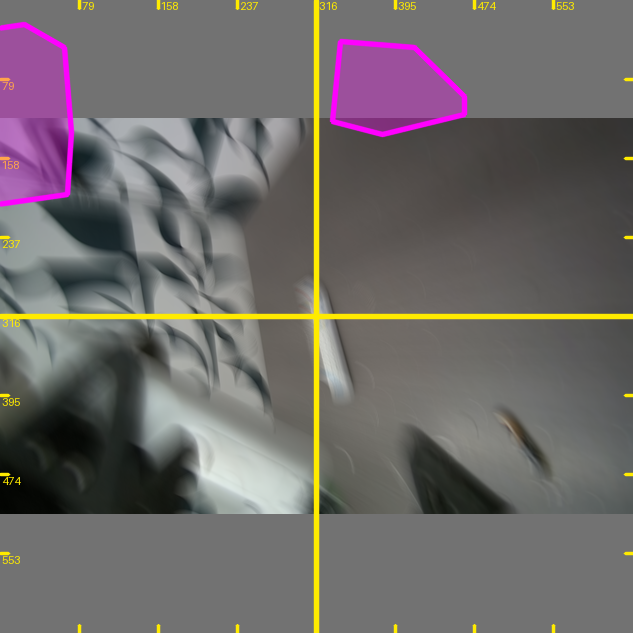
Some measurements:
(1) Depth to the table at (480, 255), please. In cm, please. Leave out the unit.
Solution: 23.4
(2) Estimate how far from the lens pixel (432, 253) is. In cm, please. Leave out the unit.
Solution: 27.0
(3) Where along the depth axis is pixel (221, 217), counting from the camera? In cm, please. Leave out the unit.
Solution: 72.3
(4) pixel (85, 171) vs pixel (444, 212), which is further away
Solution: pixel (85, 171)
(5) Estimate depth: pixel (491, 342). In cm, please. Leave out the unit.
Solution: 23.4
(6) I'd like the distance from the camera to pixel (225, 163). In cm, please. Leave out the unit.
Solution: 54.5
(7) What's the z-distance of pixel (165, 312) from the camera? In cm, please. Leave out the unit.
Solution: 62.6
